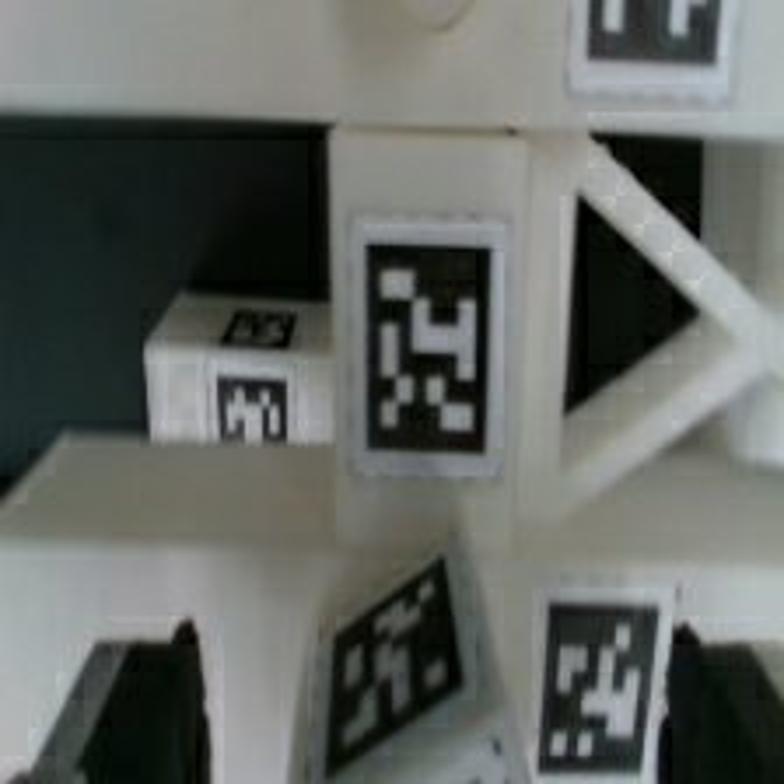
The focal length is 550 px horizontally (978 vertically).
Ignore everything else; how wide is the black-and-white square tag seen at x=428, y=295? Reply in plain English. The black-and-white square tag seen at x=428, y=295 is approximately 2.4 cm in width.
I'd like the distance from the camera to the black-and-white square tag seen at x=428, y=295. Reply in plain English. The camera is separated from the black-and-white square tag seen at x=428, y=295 by 8.9 cm.
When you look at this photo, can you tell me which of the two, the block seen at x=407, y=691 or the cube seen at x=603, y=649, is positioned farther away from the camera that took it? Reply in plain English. Between the cube seen at x=603, y=649 and the block seen at x=407, y=691, the one that lies farther from the camera is the cube.
